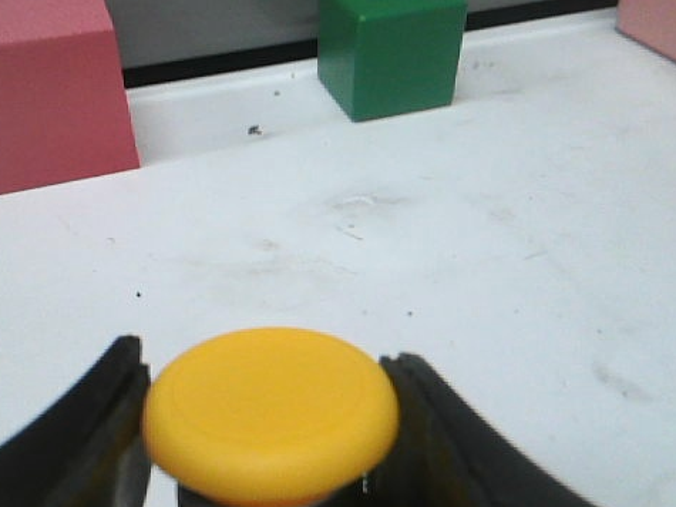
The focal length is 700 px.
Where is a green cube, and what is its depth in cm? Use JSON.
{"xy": [390, 23], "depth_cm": 28.2}
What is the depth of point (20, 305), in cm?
22.4
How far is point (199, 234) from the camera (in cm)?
25.0
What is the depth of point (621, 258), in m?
0.235
